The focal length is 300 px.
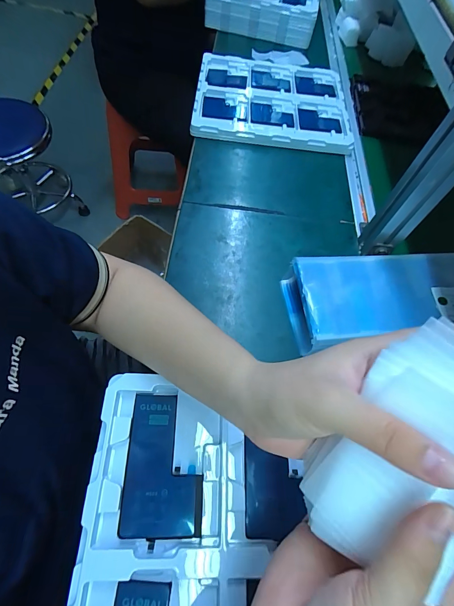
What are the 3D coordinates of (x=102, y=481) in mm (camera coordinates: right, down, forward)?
(-102, 146, 250)

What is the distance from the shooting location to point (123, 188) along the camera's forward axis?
1245 millimetres

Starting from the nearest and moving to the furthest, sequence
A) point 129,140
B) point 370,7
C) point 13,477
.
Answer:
point 13,477 → point 370,7 → point 129,140

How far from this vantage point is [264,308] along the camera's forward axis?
16.66 inches

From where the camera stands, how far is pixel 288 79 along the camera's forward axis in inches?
27.26

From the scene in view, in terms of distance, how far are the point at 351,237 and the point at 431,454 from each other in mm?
428

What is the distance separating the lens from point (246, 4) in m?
0.746

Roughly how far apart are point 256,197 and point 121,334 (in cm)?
35.9

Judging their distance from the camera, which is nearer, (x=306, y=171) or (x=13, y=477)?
(x=13, y=477)

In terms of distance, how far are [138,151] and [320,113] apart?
3.463 ft

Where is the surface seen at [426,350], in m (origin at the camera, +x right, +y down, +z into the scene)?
(0.101, 0.024, 0.154)

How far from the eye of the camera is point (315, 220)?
0.508 meters

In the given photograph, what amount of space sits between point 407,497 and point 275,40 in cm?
99.7

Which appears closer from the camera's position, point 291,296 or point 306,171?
point 291,296

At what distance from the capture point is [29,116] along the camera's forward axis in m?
1.099

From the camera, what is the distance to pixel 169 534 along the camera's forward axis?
241 millimetres

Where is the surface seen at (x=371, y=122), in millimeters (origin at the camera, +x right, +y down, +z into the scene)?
(314, -390, 660)

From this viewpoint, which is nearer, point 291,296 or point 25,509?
point 25,509

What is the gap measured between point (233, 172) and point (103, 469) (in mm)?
489

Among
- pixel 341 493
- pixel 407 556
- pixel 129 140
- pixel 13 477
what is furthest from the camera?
pixel 129 140

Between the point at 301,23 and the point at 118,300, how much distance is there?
0.869m

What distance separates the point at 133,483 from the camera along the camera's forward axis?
25.3cm

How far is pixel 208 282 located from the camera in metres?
0.435
